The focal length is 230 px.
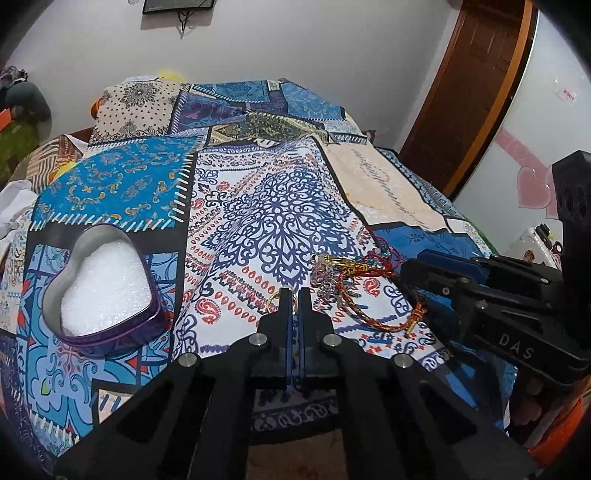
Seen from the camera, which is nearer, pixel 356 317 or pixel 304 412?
pixel 304 412

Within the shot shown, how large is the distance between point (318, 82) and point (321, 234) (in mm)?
1600

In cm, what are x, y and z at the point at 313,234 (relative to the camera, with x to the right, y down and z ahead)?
(1.3, -0.3, 17.1)

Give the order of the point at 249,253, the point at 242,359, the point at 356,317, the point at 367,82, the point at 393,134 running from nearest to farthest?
the point at 242,359, the point at 356,317, the point at 249,253, the point at 367,82, the point at 393,134

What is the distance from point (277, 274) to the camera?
0.144 m

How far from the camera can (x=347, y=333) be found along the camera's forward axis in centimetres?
11.7

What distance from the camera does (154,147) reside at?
29.6 cm

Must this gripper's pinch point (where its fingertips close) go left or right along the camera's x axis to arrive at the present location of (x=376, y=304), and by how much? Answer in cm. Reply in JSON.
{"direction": "right", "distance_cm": 5.3}

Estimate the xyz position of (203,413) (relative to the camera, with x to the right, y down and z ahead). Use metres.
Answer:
(-0.030, 0.057, 0.053)

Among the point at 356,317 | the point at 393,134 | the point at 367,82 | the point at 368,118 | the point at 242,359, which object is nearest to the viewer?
the point at 242,359

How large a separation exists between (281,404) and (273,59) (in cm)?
157.6

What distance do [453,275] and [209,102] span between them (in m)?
0.646

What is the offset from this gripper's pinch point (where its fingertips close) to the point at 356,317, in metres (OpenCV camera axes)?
(0.036, 0.013, -0.003)

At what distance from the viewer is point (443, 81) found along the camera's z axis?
131.7cm

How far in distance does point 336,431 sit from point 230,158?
0.297 meters

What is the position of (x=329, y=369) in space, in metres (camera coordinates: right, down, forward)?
(0.011, 0.045, 0.069)

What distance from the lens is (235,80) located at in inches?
44.50

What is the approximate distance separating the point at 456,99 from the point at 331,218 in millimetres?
2024

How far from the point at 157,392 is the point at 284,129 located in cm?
47.6

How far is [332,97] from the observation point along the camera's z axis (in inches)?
57.57

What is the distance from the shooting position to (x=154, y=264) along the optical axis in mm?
165

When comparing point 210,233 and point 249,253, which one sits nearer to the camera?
point 249,253

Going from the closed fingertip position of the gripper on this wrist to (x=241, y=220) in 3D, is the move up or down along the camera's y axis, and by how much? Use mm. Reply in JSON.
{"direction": "up", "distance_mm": 50}

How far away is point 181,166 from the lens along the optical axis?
0.807ft

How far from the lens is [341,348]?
0.247ft

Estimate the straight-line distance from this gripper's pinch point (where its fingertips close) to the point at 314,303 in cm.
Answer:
1.3
